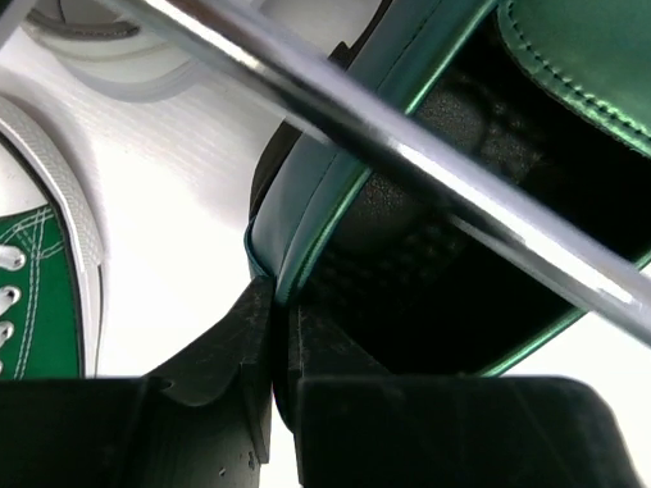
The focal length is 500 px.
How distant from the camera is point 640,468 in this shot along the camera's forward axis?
337 mm

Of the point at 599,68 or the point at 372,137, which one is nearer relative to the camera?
the point at 372,137

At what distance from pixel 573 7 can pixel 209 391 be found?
9.7 cm

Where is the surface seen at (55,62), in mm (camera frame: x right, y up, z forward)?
(-130, 88, 232)

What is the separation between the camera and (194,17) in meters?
0.06

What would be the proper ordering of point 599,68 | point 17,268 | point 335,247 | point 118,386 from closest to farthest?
point 118,386, point 599,68, point 335,247, point 17,268

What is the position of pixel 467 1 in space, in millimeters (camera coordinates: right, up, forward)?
(27, 46, 95)

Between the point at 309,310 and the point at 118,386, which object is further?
the point at 309,310

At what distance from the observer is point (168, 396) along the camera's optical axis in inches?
1.60

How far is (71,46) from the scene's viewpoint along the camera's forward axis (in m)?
0.13

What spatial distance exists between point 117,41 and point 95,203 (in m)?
0.14

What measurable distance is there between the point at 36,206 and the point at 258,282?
14.4 centimetres

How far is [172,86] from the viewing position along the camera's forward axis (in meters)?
0.18

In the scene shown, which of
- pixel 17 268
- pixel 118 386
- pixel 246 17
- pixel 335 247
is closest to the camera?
pixel 118 386

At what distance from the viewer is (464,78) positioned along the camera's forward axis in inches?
6.76

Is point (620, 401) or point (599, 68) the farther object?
point (620, 401)

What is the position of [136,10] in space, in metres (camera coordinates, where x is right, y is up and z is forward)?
(-0.024, 0.029, 0.061)

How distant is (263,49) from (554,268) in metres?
0.05

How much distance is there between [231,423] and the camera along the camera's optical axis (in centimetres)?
6.1

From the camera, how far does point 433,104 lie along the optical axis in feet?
0.57

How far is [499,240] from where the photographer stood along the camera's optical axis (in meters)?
0.07

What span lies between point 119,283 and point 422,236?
6.75 inches

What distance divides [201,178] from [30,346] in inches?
4.54
